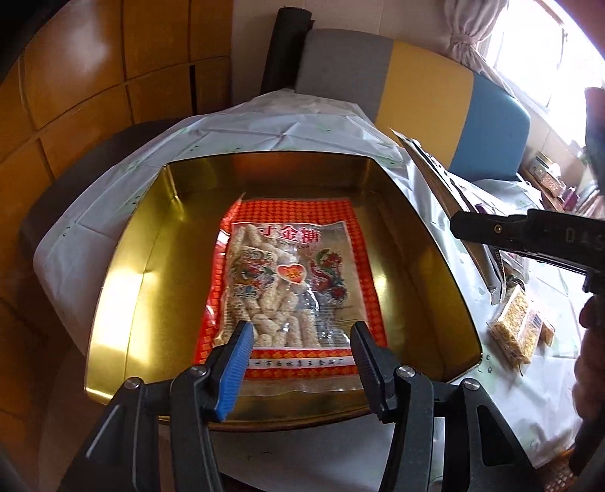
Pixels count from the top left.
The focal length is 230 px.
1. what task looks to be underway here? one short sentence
Snack packets are being moved into or out of a gold tray on a table.
2. What distance is the packet at pixel 446,181 from the camera at?
14.8 centimeters
3. How far away from the viewer does the gold tin at pixel 140,287 sit?
18.8 centimeters
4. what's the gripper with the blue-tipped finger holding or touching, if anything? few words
nothing, jaws are open
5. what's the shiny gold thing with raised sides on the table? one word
tray
